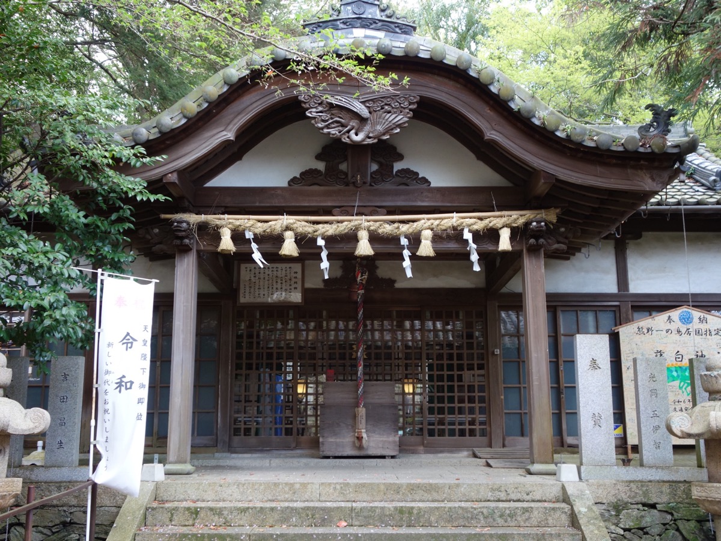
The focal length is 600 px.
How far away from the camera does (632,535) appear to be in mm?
6594

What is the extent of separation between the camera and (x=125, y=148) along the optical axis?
22.2 ft

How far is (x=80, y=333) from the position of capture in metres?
6.70

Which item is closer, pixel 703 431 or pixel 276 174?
pixel 703 431

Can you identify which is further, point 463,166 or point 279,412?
point 279,412

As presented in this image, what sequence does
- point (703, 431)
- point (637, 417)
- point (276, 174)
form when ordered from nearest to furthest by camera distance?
point (703, 431) → point (637, 417) → point (276, 174)

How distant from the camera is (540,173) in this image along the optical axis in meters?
7.34

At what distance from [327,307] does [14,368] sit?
4.62 metres

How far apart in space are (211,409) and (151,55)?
25.8ft

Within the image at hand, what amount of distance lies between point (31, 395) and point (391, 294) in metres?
6.08

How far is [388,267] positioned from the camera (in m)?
10.2

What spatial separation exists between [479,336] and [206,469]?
15.7ft

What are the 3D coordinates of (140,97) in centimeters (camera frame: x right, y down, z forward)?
(-535, -422, 1472)

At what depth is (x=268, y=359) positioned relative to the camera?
9984mm

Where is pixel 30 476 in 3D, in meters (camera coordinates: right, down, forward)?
(-3.67, 2.30, 6.72)

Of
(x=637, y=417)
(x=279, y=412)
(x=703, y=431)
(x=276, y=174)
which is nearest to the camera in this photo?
(x=703, y=431)

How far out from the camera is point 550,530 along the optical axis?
20.2 feet

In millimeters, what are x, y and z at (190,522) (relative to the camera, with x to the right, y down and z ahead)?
(-1761, 2600, 6246)

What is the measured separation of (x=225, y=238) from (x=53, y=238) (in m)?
3.95

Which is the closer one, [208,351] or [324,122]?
[324,122]

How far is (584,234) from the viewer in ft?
29.2

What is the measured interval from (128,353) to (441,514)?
11.8ft

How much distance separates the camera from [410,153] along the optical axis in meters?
8.30
